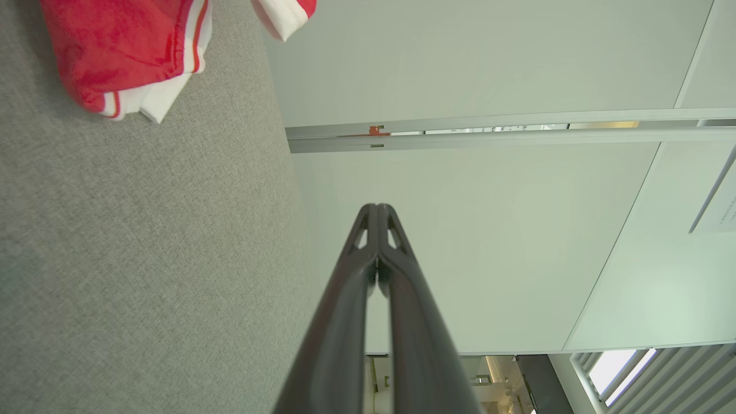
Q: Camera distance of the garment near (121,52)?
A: 12 centimetres.
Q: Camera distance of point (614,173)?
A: 74 centimetres.
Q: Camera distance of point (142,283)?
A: 16 centimetres.
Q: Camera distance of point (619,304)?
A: 97 centimetres.
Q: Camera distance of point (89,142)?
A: 13 centimetres.
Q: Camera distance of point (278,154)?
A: 37 centimetres.
